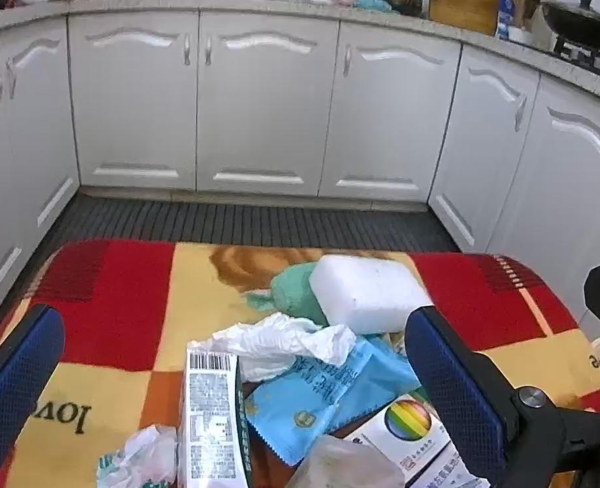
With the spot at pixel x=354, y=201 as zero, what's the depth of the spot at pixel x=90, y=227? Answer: -1.1 ft
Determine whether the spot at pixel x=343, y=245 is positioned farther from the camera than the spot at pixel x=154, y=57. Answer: yes
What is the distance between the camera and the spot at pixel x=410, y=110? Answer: 4.5 ft
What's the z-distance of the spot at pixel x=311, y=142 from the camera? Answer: 4.6 ft
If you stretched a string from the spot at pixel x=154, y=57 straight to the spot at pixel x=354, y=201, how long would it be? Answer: 3.0 ft
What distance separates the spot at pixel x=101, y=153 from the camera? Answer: 4.3 ft
